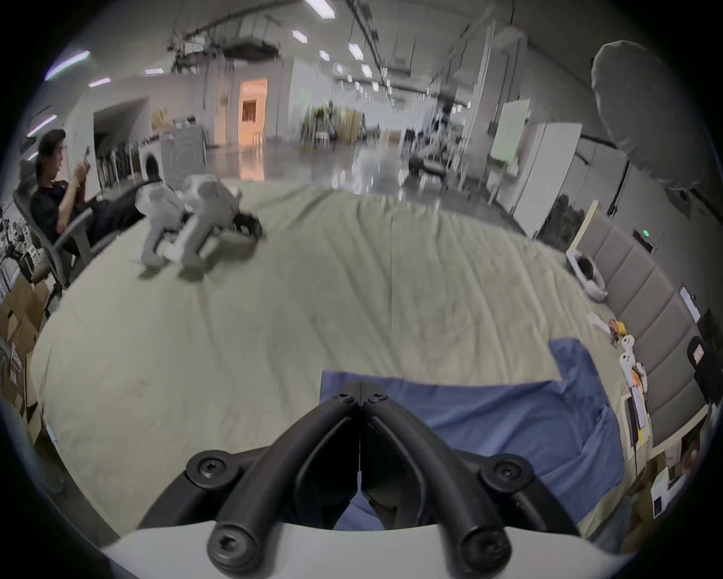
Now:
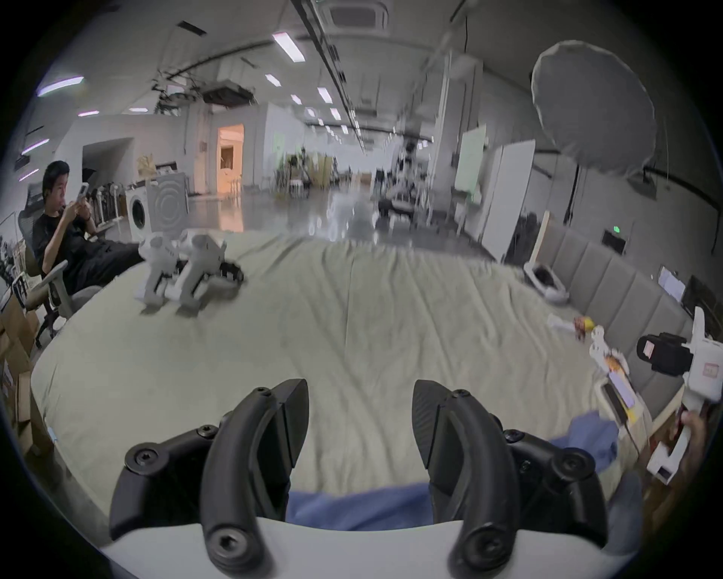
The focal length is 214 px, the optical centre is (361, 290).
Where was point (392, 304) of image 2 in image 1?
[441, 275]
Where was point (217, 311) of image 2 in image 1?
[227, 273]
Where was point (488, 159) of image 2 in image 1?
[529, 133]
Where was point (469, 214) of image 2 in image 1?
[503, 184]
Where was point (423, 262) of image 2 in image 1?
[468, 230]
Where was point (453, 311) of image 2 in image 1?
[505, 293]
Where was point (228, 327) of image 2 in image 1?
[239, 292]
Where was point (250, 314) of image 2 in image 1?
[269, 276]
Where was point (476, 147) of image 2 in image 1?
[517, 120]
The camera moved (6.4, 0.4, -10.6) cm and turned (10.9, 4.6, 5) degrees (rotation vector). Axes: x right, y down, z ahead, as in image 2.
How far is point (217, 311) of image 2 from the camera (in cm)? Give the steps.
Match in image 1: (227, 273)
Lens distortion: too large to triangulate
Depth by eye ≈ 46.3 cm
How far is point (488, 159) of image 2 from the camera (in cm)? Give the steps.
Match in image 1: (529, 133)
Lens distortion: too large to triangulate
Depth by eye ≈ 294.2 cm
